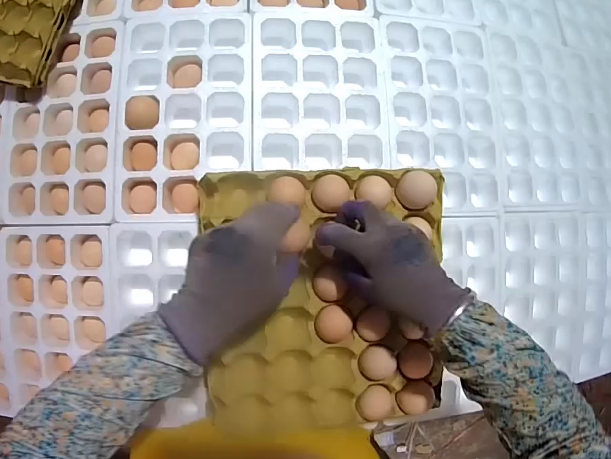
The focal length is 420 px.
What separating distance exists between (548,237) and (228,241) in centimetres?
51.9

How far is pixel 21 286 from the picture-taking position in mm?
516

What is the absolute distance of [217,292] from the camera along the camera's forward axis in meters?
0.340

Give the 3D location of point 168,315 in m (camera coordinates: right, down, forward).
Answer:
(-0.112, 0.071, 0.330)

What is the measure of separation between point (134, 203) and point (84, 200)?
78 mm

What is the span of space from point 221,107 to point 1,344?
497mm

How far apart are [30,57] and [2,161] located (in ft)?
0.534

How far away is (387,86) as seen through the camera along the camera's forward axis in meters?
0.561

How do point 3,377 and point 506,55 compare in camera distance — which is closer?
point 3,377

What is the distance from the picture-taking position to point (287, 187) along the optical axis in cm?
45.4

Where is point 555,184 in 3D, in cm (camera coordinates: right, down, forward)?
(41.3, -7.1, 60.3)

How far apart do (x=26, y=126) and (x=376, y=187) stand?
19.94 inches

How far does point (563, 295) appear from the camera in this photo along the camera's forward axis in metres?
0.602

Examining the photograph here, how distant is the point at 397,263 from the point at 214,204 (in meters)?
0.212

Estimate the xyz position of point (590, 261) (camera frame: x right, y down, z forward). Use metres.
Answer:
(0.498, 0.055, 0.608)

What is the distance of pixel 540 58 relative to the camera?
0.604 metres

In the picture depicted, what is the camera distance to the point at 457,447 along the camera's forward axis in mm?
1419

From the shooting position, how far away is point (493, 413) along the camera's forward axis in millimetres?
338

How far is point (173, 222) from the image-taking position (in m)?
0.521
